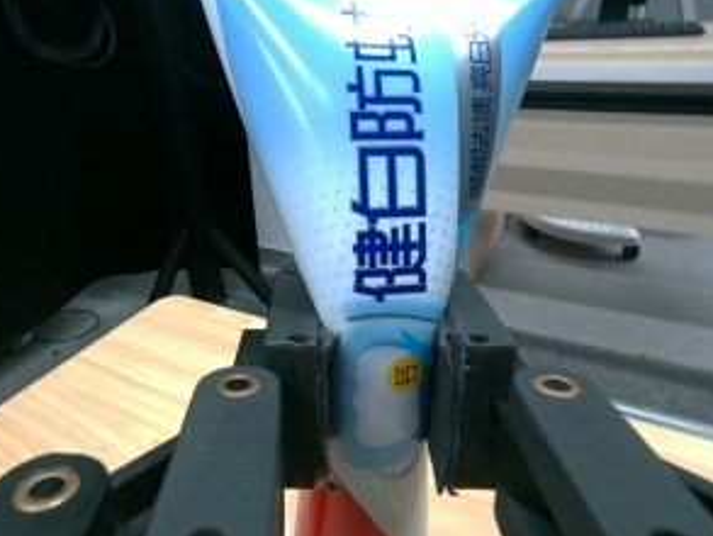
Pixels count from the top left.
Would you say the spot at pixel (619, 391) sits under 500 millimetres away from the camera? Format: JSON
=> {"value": false}
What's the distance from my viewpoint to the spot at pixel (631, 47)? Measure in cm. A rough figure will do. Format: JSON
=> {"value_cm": 126}
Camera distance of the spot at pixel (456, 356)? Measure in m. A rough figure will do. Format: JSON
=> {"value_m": 0.08}
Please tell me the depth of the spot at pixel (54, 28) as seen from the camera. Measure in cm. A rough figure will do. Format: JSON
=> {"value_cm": 122}
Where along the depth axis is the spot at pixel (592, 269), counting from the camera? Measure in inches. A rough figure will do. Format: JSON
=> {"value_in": 69}
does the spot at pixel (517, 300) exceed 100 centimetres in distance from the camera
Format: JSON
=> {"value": true}
